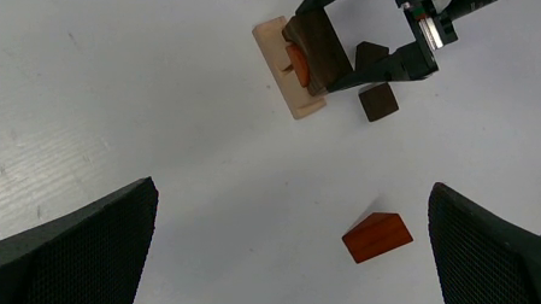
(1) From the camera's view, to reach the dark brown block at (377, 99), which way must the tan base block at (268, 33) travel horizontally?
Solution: right
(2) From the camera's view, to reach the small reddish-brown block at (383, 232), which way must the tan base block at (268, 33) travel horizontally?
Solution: right
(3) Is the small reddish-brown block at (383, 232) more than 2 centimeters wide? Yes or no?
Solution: yes
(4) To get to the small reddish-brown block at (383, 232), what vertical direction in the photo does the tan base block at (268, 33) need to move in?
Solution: down
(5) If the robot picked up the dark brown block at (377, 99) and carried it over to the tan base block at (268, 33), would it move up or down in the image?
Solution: up
